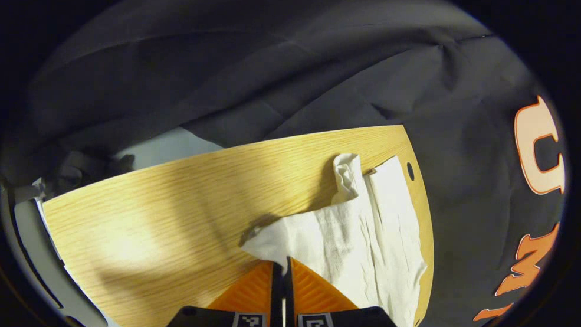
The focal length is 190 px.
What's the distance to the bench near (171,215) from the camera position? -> 9.2 cm
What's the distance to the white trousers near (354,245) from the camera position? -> 16.5 cm
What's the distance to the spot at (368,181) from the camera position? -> 23.9 cm
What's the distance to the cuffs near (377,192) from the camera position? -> 24.1 cm
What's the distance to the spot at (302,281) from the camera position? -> 9.2 cm
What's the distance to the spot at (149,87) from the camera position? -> 33.3 cm
